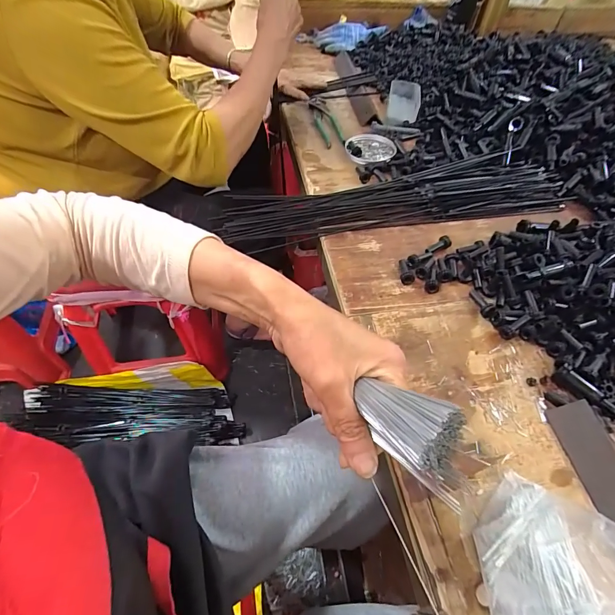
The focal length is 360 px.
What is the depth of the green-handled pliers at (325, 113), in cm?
70.5
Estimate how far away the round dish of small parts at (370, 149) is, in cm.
65.6
